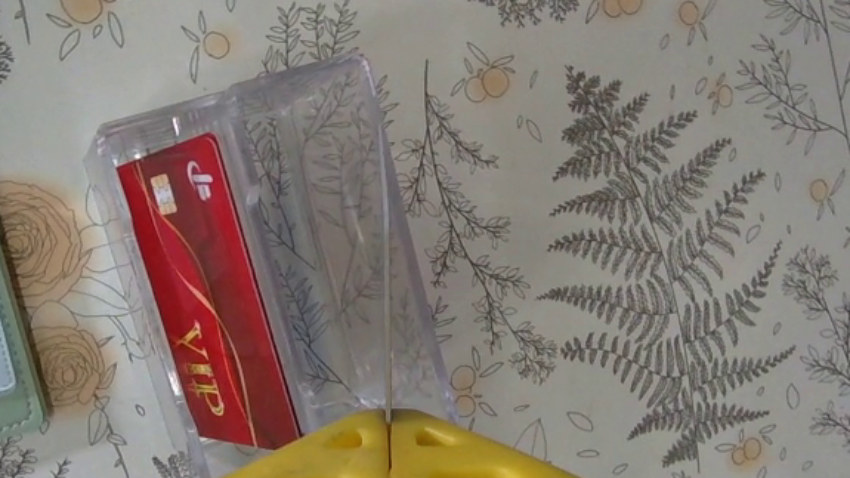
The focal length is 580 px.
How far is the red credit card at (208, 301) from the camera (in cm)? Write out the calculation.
Real size ≈ 8.5 cm
Edges: (165, 150), (249, 444)
Apparent size = √((249 - 165)² + (444 - 150)²) = 306 px
Depth = focal length · real size / apparent size = 580 · 8.5 / 306 = 16.1 cm
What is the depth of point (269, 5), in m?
0.19
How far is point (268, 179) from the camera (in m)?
0.19
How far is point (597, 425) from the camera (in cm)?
21.7
